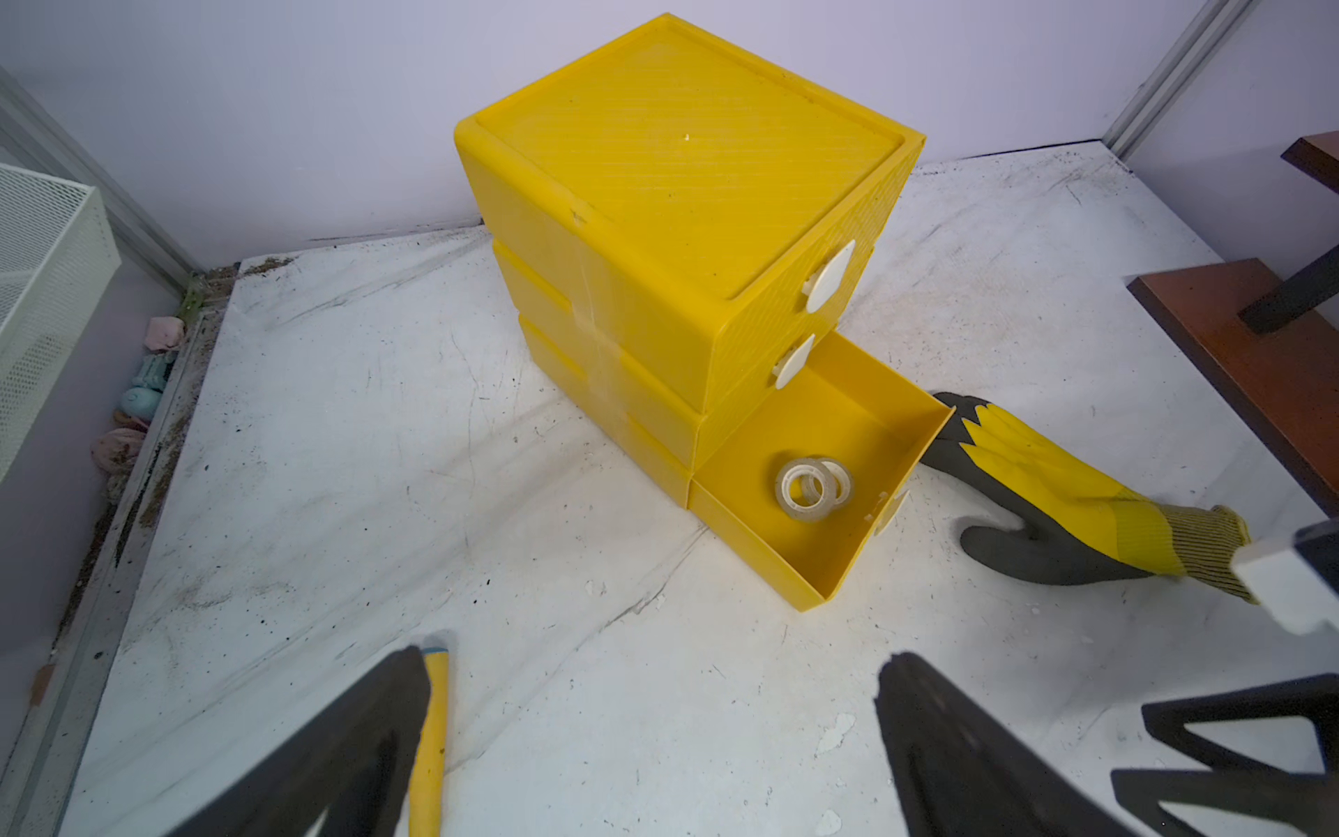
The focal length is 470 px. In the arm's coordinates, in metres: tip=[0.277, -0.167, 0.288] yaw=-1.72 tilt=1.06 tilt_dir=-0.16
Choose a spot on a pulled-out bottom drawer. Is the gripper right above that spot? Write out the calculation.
Pulled-out bottom drawer: pixel (761, 554)
Going straight down, the gripper lands at: (654, 729)
Offset right in the image ~ 0.076 m
Offset up in the image ~ 0.097 m
Image right, in the arm's axes = (cos(yaw), sin(yaw)) = (cos(-1.72), sin(-1.72)) = (-0.149, -0.989)
Image up, in the arm's axes = (-sin(yaw), cos(yaw)) = (0.989, -0.149)
Move = offset right * image right + offset up * image up = 0.076 * (-0.149, -0.989) + 0.097 * (0.989, -0.149) = (0.085, -0.090) m
Target = tip + move = (0.277, -0.167) + (0.085, -0.090) = (0.362, -0.257) m
Length of the move = sqrt(0.085**2 + (-0.090)**2) = 0.124 m
Lined up (within 0.02 m)? 0.124 >= 0.02, so no
